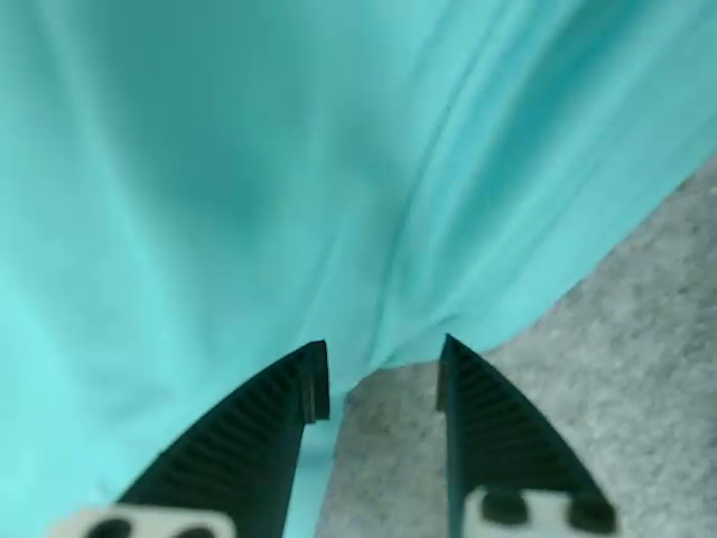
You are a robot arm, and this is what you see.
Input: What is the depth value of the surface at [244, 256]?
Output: about 6.4 in
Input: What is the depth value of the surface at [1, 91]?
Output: about 5.5 in
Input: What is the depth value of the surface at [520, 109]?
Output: about 5.7 in
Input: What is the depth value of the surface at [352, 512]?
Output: about 8.2 in
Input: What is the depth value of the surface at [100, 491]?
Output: about 7.9 in
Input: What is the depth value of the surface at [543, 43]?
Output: about 5.5 in
